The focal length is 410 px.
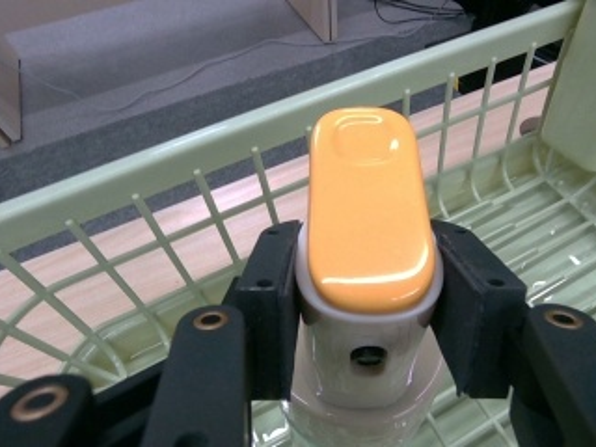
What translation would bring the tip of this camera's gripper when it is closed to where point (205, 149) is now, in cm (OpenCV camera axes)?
(-6.2, -4.2, 8.2)

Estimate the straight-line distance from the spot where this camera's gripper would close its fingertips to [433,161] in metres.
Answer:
0.265

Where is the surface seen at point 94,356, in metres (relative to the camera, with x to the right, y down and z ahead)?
(-0.118, 0.078, 0.245)

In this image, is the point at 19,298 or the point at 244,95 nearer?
the point at 19,298

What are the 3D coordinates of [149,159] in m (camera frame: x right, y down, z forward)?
(-0.066, -0.029, 0.188)

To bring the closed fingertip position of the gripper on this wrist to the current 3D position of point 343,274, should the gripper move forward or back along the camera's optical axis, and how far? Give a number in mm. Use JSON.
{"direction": "back", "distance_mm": 42}

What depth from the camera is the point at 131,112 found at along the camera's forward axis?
4.936 feet

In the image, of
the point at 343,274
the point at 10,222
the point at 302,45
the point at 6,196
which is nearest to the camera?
the point at 343,274

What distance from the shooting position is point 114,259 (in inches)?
8.38

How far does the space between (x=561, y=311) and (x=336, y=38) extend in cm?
177.5

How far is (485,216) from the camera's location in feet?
0.946

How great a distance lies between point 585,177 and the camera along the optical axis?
28.5 centimetres

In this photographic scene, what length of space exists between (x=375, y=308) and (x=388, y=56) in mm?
1679

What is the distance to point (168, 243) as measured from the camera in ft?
0.719

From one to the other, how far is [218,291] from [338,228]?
20.0 centimetres

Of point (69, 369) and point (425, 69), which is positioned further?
point (69, 369)

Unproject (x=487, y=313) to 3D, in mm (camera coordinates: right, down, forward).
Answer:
(32, 15, 66)

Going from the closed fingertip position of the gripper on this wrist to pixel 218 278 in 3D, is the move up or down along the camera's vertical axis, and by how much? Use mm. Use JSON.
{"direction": "down", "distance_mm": 27}

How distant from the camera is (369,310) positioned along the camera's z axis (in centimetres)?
6.9

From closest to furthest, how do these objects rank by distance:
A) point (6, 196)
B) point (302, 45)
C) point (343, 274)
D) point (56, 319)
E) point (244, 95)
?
1. point (343, 274)
2. point (56, 319)
3. point (6, 196)
4. point (244, 95)
5. point (302, 45)

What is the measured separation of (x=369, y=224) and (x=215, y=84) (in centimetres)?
160.5

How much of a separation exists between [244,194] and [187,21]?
1.775 meters

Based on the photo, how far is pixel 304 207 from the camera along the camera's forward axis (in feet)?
1.103

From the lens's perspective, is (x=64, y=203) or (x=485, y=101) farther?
(x=485, y=101)

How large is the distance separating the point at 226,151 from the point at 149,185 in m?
0.038

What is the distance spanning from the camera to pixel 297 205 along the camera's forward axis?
338mm

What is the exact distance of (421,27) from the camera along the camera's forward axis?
5.438ft
